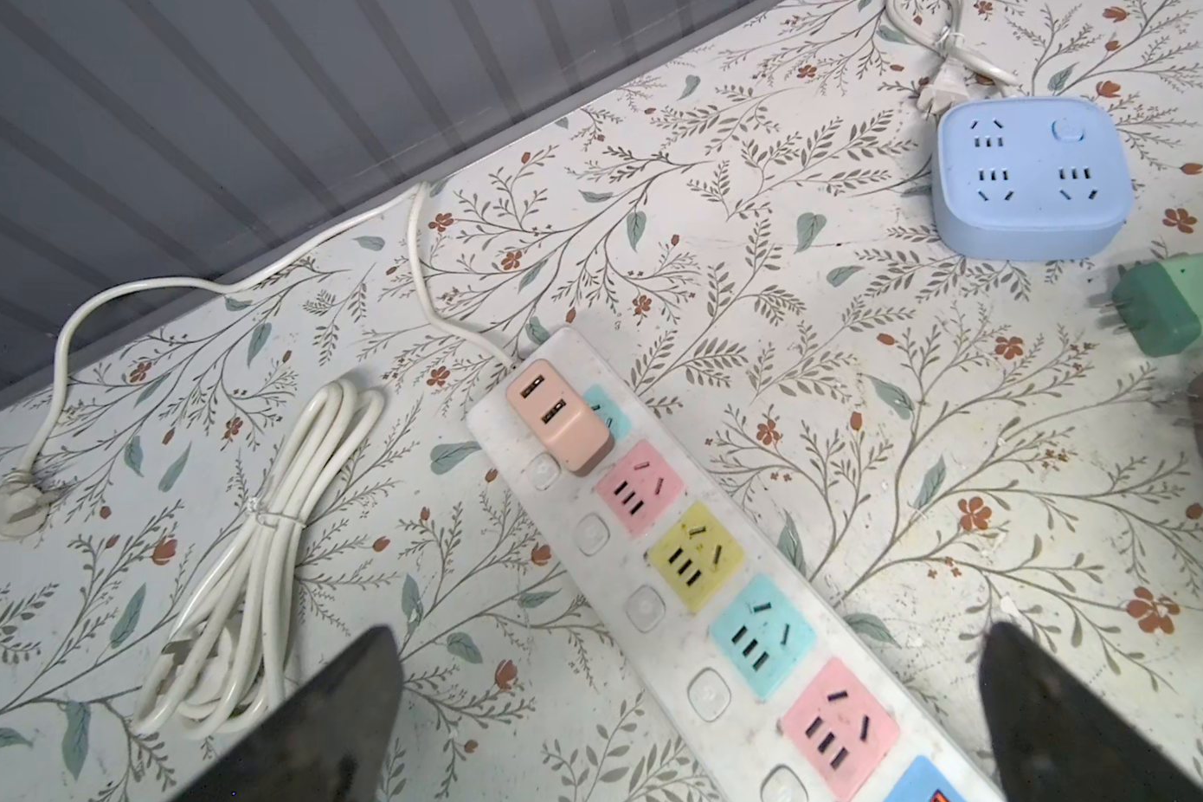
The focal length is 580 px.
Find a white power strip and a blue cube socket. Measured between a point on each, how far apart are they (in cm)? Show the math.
White power strip: pixel (828, 759), depth ~ 22.4 cm
Blue cube socket: pixel (765, 637), depth ~ 24.8 cm
Difference in the image plane ~ 3.9 cm
Depth difference = 24.8 - 22.4 = 2.4 cm
Straight-line distance = sqrt(difference in the image plane**2 + depth difference**2) = sqrt(3.9**2 + 2.4**2) = 4.6 cm
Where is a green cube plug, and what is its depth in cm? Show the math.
Position in the image: (1186, 300)
Edges: (1176, 256), (1197, 345)
Span in pixels = sqrt((1197 - 1176)**2 + (345 - 256)**2) = 91 px
True span ~ 4.4 cm
Distance from the camera = focal length * true span / span in pixels = 580 * 4.4 / 91 = 28.0 cm
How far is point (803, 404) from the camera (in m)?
0.325
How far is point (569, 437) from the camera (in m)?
0.265
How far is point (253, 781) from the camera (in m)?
0.065
